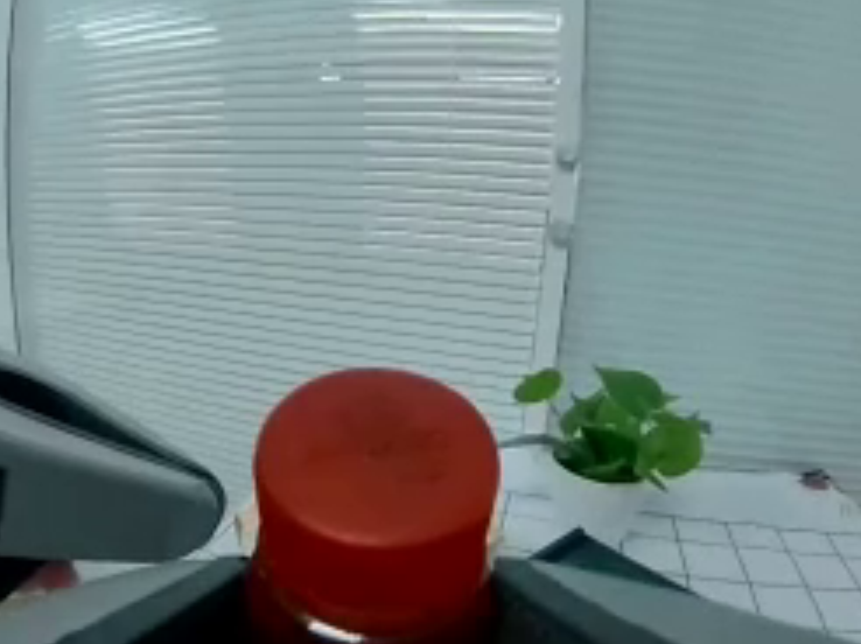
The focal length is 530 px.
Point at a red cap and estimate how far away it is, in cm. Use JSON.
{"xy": [376, 467], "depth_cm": 7.8}
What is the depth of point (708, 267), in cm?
66.1
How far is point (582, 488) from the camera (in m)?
0.489
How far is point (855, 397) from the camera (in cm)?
61.5
